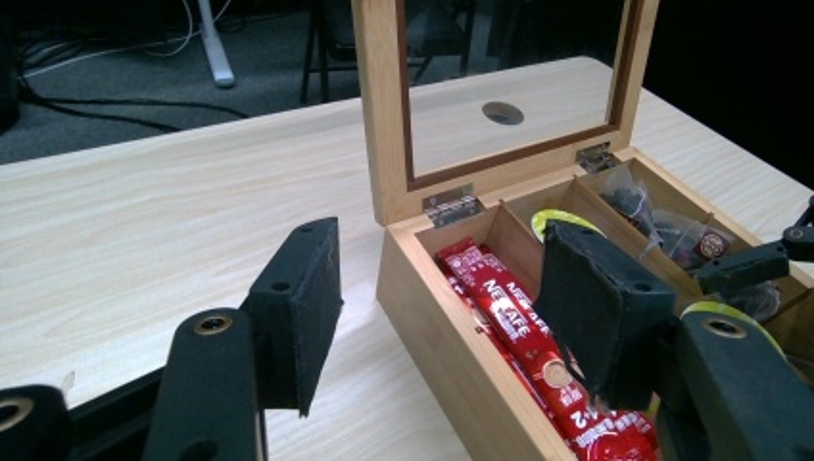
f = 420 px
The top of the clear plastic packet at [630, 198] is 8 cm above the table.
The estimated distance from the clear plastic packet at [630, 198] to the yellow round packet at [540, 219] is 8 cm.
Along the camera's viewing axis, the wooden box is 27 cm out.
